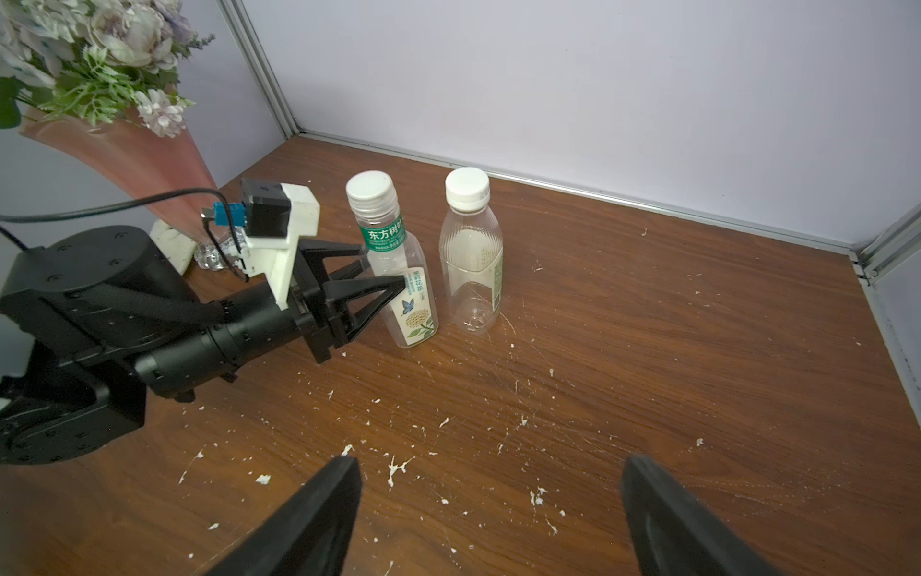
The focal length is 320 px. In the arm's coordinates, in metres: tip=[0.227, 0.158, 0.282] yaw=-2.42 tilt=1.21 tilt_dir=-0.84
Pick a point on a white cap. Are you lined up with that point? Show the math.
White cap: pixel (468, 181)
Spot straight below the gripper: (482, 565)
Gap right in the picture ≈ -0.012 m
Gap up in the picture ≈ 0.247 m
Picture right, in the arm's axes = (cos(yaw), sin(yaw)) = (cos(-2.42), sin(-2.42)) = (-0.751, -0.661)
Picture up, in the arm's axes = (-sin(yaw), cos(yaw)) = (0.661, -0.751)
Move = gap right × picture right + gap up × picture up = -0.012 × (-0.751, -0.661) + 0.247 × (0.661, -0.751) = (0.172, -0.178) m
Goal = tip + move = (0.227, 0.158) + (0.172, -0.178) = (0.399, -0.020) m
Length of the move = √(0.172² + (-0.178)²) = 0.248 m
Lined up (within 0.02 m)? 0.248 ≥ 0.02, so no
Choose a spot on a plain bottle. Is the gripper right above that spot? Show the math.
Plain bottle: pixel (471, 233)
Spot straight below the gripper: (482, 565)
Gap right in the picture ≈ -0.009 m
Gap up in the picture ≈ 0.226 m
Picture right, in the arm's axes = (cos(yaw), sin(yaw)) = (cos(-2.42), sin(-2.42)) = (-0.751, -0.661)
Picture up, in the arm's axes = (-sin(yaw), cos(yaw)) = (0.661, -0.751)
Move = gap right × picture right + gap up × picture up = -0.009 × (-0.751, -0.661) + 0.226 × (0.661, -0.751) = (0.156, -0.164) m
Goal = tip + move = (0.227, 0.158) + (0.156, -0.164) = (0.383, -0.006) m
Length of the move = √(0.156² + (-0.164)²) = 0.226 m
Lined up (within 0.02 m)? 0.226 ≥ 0.02, so no
